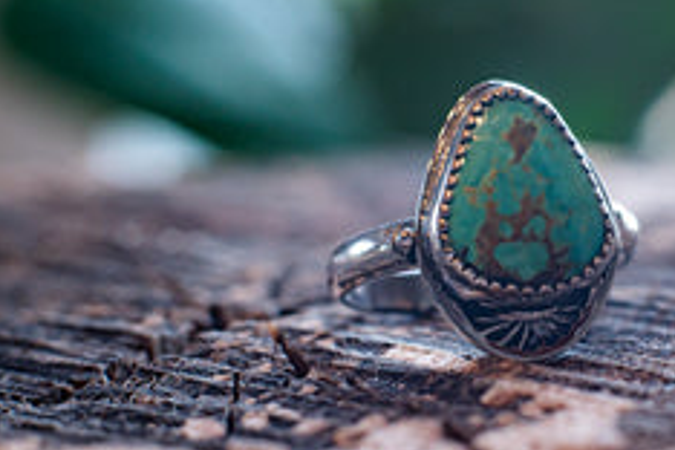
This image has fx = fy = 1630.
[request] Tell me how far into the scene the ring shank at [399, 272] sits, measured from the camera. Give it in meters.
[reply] 0.115
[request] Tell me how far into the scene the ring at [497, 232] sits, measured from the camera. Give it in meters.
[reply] 0.110
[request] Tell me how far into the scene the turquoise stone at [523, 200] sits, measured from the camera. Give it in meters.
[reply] 0.110
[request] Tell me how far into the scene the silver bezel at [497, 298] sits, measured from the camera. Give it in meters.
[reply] 0.108
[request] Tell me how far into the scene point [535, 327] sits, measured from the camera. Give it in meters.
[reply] 0.107
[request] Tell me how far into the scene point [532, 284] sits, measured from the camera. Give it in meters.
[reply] 0.108
